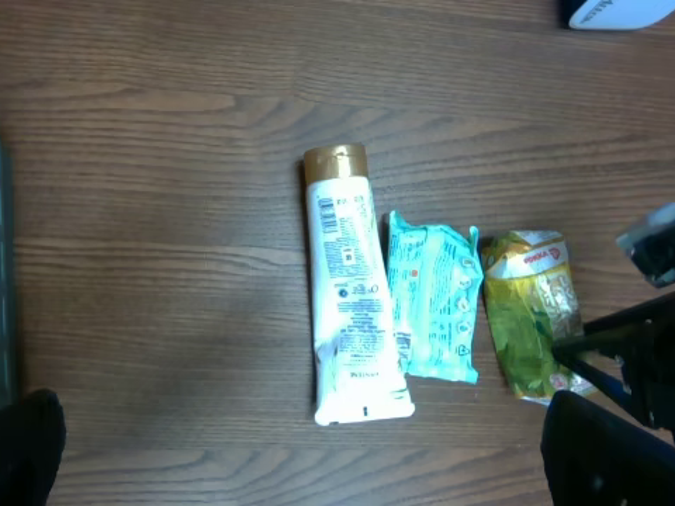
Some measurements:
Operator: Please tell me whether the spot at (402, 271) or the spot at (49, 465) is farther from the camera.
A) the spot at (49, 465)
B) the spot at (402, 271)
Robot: B
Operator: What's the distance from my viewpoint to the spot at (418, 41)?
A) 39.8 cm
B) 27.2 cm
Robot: A
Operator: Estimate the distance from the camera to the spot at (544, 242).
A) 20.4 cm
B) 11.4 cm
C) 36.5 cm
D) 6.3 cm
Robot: C
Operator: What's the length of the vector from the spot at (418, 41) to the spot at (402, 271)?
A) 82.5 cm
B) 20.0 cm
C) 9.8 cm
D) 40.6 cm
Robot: B
